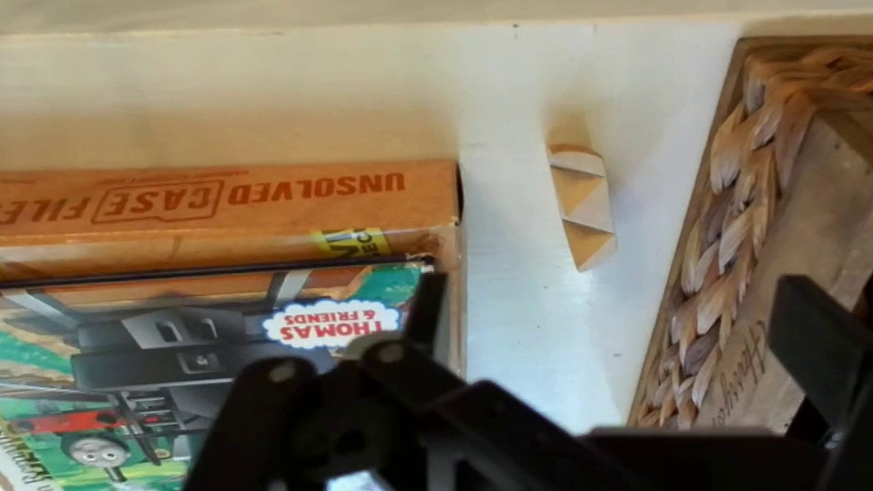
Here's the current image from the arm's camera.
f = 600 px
Teleop here, how wide is the small pale wooden block at (x=579, y=173) so I can set the jaws in cm? -> 2.3 cm
